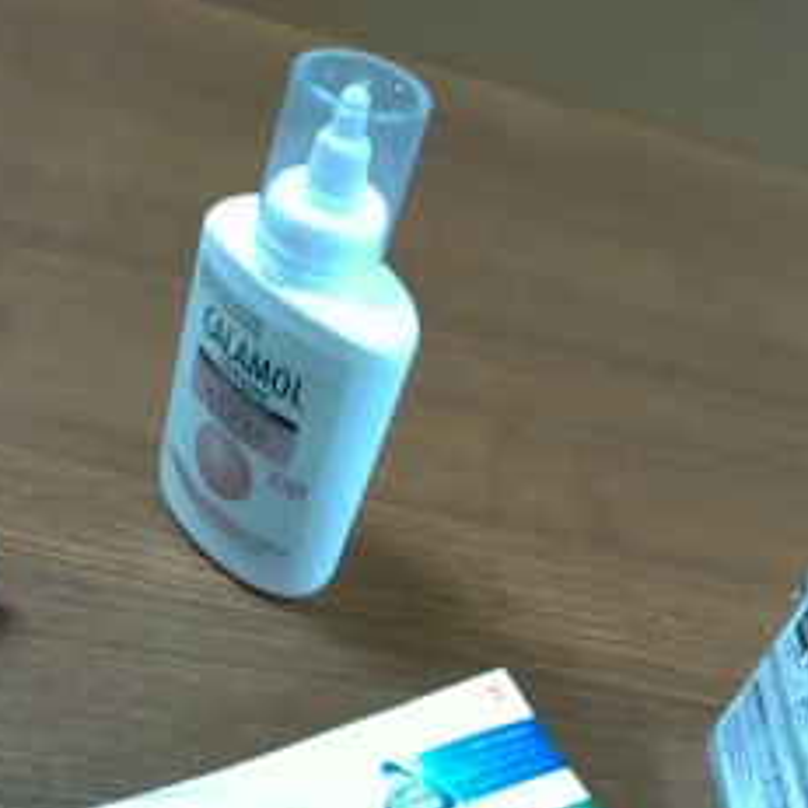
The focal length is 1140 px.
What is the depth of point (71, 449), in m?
0.325
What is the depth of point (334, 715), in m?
0.284
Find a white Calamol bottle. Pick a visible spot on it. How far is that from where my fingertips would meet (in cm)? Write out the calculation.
Where the fingertips would meet: pixel (420, 805), depth: about 9.5 cm
White Calamol bottle: pixel (302, 330), depth: about 24.9 cm
Forward = object depth - fingertip depth = 24.9 - 9.5 = 15.4 cm
Right of the fingertips: about -2.7 cm
Down from the fingertips: about -5.0 cm
Total distance = sqrt(forward^2 + right^2 + down^2) = sqrt(15.4^2 + (-2.7)^2 + (-5.0)^2) = 16.4 cm
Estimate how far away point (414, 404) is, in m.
0.387
